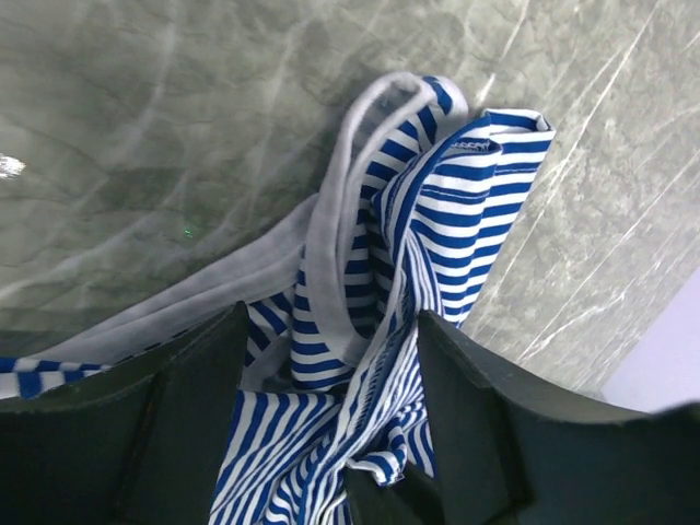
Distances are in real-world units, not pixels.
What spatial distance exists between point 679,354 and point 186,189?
0.77 m

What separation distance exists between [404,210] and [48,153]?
0.10 meters

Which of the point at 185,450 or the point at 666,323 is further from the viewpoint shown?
the point at 666,323

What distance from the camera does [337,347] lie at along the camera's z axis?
0.537 ft

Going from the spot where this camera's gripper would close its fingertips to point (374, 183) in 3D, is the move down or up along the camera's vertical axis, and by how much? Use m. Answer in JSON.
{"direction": "up", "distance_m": 0.048}

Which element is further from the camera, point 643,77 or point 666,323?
point 666,323

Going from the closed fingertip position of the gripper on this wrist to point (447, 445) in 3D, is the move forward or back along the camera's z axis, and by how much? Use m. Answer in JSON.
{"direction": "back", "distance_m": 0.046}

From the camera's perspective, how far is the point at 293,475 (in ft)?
0.66

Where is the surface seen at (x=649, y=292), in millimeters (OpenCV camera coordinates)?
(377, 34, 531)

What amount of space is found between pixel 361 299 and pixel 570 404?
0.10m

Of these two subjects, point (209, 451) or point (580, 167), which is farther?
point (580, 167)

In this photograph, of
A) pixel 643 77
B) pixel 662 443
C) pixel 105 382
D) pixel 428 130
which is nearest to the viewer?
pixel 662 443

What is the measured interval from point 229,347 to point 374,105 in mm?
92

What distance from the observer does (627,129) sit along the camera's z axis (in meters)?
0.27

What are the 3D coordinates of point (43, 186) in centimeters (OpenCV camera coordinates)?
(-7.8, -2.0, 10.8)

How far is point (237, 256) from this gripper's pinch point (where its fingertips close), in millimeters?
39

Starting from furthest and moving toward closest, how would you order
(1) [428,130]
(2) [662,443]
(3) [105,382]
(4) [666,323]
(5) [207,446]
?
(4) [666,323] → (1) [428,130] → (5) [207,446] → (3) [105,382] → (2) [662,443]

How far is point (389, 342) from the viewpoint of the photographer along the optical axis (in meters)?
0.17

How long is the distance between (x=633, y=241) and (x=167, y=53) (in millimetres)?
425

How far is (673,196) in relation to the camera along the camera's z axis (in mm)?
393

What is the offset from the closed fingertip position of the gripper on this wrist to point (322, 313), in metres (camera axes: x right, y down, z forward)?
(-0.004, 0.000, 0.008)

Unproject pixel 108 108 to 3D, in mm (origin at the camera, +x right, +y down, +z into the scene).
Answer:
(-61, -40, 108)

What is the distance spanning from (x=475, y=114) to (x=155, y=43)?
131 mm

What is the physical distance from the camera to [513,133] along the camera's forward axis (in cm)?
19.0

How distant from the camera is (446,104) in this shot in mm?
160

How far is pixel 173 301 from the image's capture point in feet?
0.48

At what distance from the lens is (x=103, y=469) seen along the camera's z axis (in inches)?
2.51
